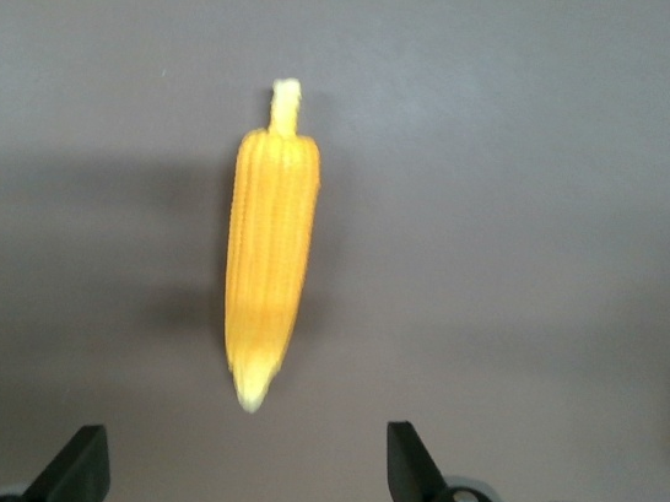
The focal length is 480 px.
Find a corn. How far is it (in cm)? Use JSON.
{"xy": [279, 162], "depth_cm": 25.2}
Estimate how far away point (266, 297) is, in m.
0.27
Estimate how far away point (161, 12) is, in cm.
27.6
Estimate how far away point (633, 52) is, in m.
0.27
